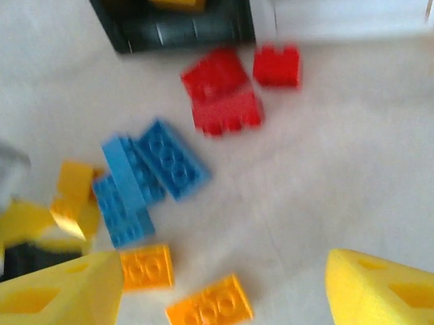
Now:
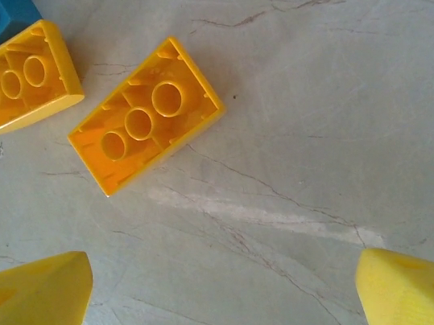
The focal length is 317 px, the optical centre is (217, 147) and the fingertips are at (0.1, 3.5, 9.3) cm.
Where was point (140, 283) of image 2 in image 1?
out of view
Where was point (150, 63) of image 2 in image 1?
[220, 286]
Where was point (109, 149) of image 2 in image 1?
[189, 324]
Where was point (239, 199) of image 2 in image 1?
out of view
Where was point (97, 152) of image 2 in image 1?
[180, 322]
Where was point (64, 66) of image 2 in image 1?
[171, 271]
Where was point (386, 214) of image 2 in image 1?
out of view
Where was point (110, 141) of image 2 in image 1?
[190, 319]
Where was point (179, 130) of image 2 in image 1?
[230, 321]
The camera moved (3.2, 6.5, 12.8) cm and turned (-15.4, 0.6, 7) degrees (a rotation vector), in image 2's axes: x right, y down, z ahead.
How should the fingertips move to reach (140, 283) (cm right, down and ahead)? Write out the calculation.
Same point in image 1: out of view, so can't triangulate
Depth ≈ 16.7 cm
Right of the camera = (x - centre x) × depth / focal length = (140 - 217) × 16.7 / 317 = -4.1 cm
Down from the camera = (y - centre y) × depth / focal length = (283 - 147) × 16.7 / 317 = 7.2 cm
Offset = (right, down, depth) - fingertips = (-4.1, 7.2, 16.7) - (0.1, 3.5, 9.3) = (-4.2, 3.7, 7.4) cm
Between the fingers? no
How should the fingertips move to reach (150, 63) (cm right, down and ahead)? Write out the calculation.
Same point in image 1: (220, 286)
Lens distortion: small
With the camera's turn undone = (220, 286) rotated by (15.4, -0.6, -7) degrees = (227, 192)
Shift in y = 192 - 63 = 129 px
Pixels from centre = 192 - 147 = 45 px
Depth = (focal length × move down - pixels from centre × move ahead) / shift = (317 × 6.5 - 45 × 12.8) / 129 = (2060.5 - 576) / 129 = 1484.5 / 129 = 11.5 cm
Right of the camera = (x - centre x) × depth / focal length = (150 - 217) × 11.5 / 317 = -2.4 cm
Down from the camera = (y - centre y) × depth / focal length = (63 - 147) × 11.5 / 317 = -3.0 cm
Offset = (right, down, depth) - fingertips = (-2.4, -3.0, 11.5) - (0.1, 3.5, 9.3) = (-2.5, -6.5, 2.2) cm
Between the fingers? no
